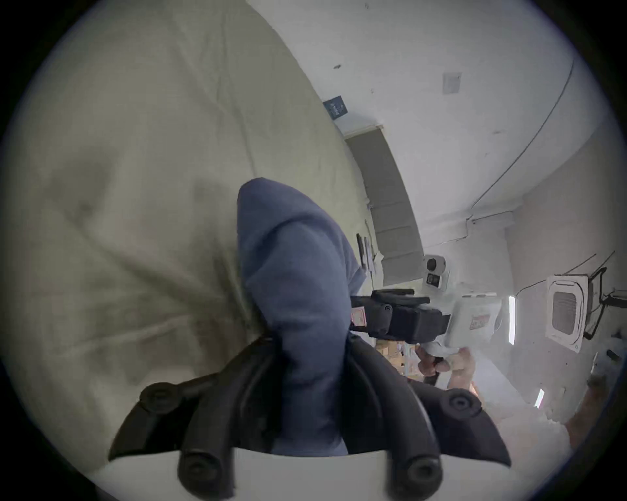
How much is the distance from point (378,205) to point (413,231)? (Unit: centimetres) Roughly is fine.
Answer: about 27 cm
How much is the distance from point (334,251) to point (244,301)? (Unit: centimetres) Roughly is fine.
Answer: about 8 cm
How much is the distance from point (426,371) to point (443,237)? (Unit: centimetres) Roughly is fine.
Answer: about 433 cm
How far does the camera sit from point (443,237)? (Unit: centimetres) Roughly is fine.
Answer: about 351 cm
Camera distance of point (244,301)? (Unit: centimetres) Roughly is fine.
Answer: about 13 cm
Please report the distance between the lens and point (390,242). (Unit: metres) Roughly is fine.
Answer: about 1.05 m
